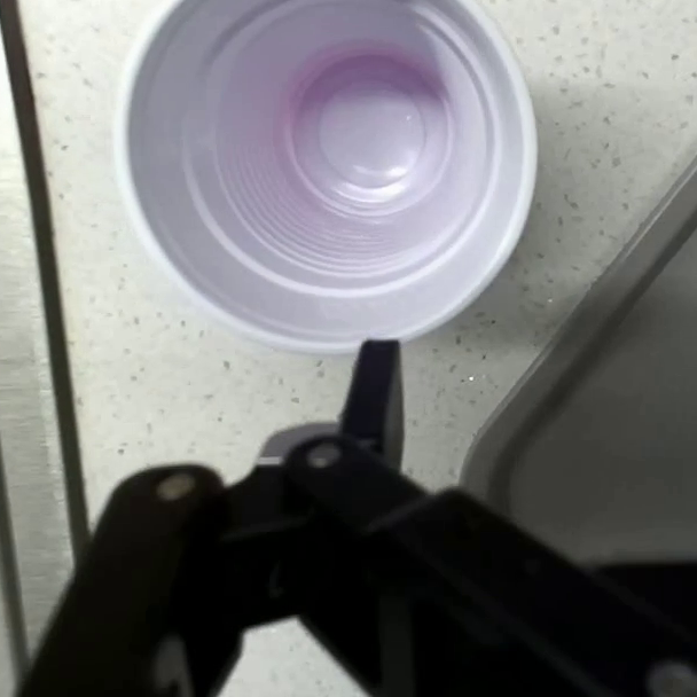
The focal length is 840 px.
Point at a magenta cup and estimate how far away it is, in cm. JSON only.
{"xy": [327, 139], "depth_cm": 29.9}
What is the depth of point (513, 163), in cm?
19.5
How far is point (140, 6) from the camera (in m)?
0.289
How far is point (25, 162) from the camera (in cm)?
29.8
